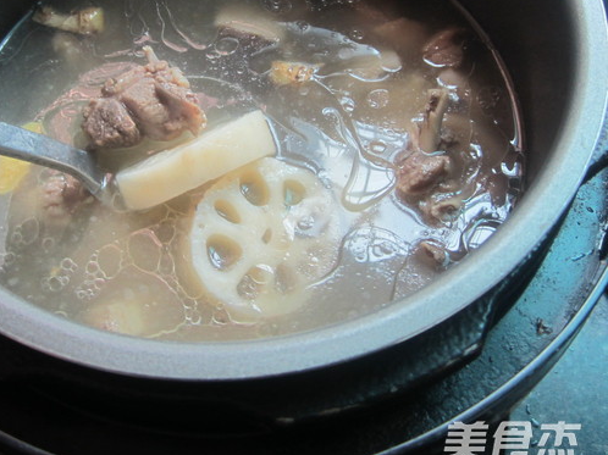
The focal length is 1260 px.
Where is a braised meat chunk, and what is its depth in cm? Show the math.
Location: (143, 106)
Endpoints: (82, 125), (192, 92)
Apparent size = √((192 - 82)² + (125 - 92)²) = 115 px
True size ≈ 4.2 cm
Distance from the camera = focal length · true size / apparent size = 1260 · 4.2 / 115 = 46.0 cm
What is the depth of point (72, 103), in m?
0.496
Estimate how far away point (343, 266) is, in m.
0.445
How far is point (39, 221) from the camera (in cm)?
46.5
